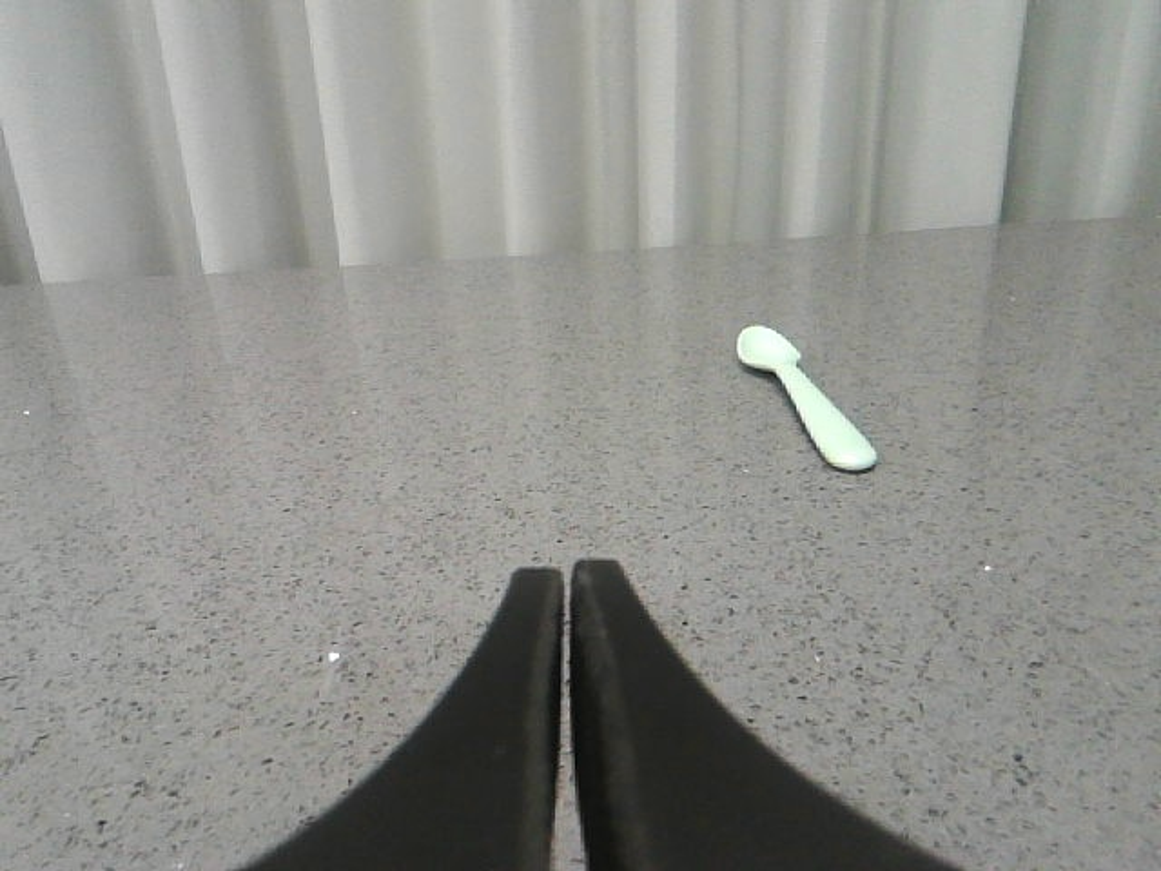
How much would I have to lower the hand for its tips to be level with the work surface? 11.6 centimetres
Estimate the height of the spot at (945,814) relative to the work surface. 0.0 centimetres
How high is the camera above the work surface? 19.2 centimetres
